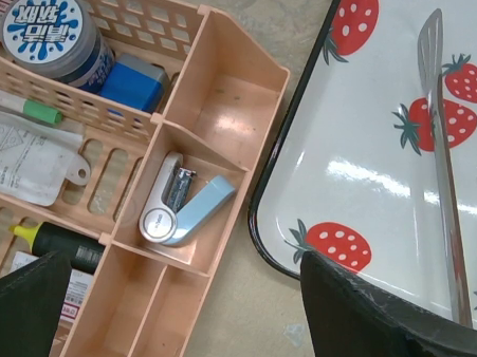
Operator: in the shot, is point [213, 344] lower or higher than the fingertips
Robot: Point [213, 344] is lower in the shot.
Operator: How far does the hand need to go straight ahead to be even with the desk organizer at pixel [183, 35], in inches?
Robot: The desk organizer at pixel [183, 35]: 8.4 in.
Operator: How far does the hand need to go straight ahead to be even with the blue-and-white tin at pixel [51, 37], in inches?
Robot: The blue-and-white tin at pixel [51, 37]: 7.6 in.
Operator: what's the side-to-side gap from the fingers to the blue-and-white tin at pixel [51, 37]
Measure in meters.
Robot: 0.099 m to the left, approximately.
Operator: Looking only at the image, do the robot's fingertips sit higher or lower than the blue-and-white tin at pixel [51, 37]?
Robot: The robot's fingertips are lower in the image.
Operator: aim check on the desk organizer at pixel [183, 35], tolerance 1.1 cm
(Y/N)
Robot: N
